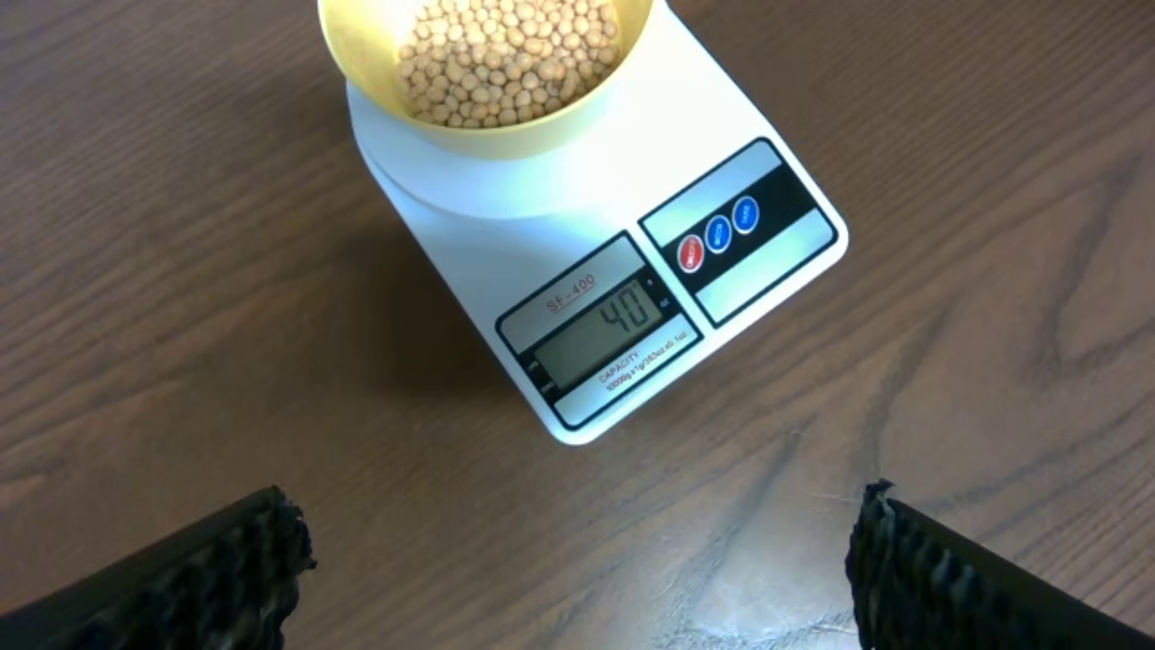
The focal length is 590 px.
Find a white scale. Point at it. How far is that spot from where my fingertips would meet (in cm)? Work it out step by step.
Where the fingertips would meet: pixel (576, 533), depth: about 9.5 cm
White scale: pixel (616, 246), depth: about 24.3 cm
Ahead = object depth - fingertip depth = 24.3 - 9.5 = 14.8 cm
Right of the fingertips: about 1.5 cm
Down from the fingertips: about -6.7 cm
Total distance = sqrt(ahead^2 + right^2 + down^2) = sqrt(14.8^2 + 1.5^2 + (-6.7)^2) = 16.3 cm
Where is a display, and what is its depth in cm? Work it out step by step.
Location: (623, 316)
Opposite edges: (547, 370), (649, 298)
Size in pixels = sqrt((649 - 547)^2 + (370 - 298)^2) = 125 px
True size: about 5.1 cm
Distance = focal length * true size / size in pixels = 590 * 5.1 / 125 = 24.1 cm
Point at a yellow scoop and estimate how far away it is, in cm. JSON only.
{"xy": [367, 26], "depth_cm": 21.3}
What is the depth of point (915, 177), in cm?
26.5
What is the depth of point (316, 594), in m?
0.242
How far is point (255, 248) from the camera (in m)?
0.274
